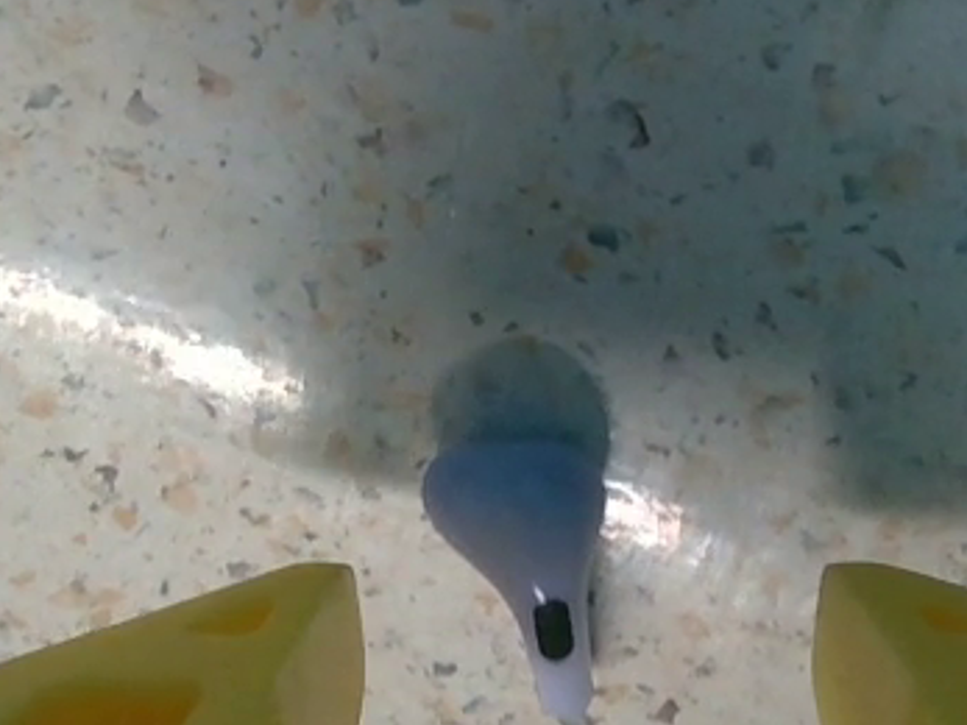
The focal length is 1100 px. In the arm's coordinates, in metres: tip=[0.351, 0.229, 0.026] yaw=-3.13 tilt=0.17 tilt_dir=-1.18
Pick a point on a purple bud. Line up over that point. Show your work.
Purple bud: at (516, 494)
Where the gripper would land: (586, 614)
Error right in the image ≈ -0.007 m
Error up in the image ≈ 0.009 m
Image right, in the arm's axes = (cos(yaw), sin(yaw)) = (cos(-3.13), sin(-3.13)) = (-1.000, -0.012)
Image up, in the arm's axes = (-sin(yaw), cos(yaw)) = (0.012, -1.000)
Move = error right × image right + error up × image up = -0.007 × (-1.000, -0.012) + 0.009 × (0.012, -1.000) = (0.007, -0.009) m
New position = tip + move = (0.351, 0.229) + (0.007, -0.009) = (0.358, 0.220) m
Length of the move = √(0.007² + (-0.009)²) = 0.011 m
Lined up to begin with (within 0.02 m)? 0.011 < 0.02, so yes
